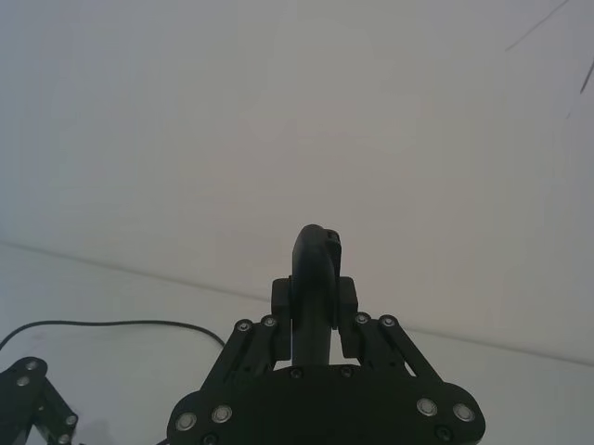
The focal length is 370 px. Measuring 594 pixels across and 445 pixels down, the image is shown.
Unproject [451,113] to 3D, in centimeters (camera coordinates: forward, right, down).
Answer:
(39.6, 16.7, -11.9)

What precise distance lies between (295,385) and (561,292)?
17.56 inches

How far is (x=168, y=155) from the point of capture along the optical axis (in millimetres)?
527

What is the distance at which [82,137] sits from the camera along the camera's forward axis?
1.857 feet

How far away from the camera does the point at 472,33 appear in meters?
0.369

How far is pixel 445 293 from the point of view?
473mm

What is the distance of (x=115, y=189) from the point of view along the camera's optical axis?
583mm

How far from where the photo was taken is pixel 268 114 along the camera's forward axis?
0.458 m

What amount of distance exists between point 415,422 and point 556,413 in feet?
1.243

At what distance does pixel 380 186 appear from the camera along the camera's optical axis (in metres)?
0.448

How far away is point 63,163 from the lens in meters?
0.598

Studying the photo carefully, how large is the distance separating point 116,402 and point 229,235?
256mm

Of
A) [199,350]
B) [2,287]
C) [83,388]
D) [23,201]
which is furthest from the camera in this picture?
[23,201]

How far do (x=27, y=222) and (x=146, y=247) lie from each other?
268mm

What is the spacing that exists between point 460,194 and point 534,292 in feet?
0.502

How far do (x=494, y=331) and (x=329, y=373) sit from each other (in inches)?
17.40

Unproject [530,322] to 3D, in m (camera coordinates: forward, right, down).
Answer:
(0.451, 0.289, 0.125)

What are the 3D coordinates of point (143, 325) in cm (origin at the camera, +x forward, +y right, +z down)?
(48.3, -20.7, 13.8)

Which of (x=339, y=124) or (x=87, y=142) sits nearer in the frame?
(x=339, y=124)

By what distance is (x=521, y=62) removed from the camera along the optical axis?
36.4 cm

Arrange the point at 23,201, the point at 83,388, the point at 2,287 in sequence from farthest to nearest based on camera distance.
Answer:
the point at 23,201 → the point at 2,287 → the point at 83,388

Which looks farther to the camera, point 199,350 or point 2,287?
point 2,287

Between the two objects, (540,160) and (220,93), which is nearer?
(540,160)
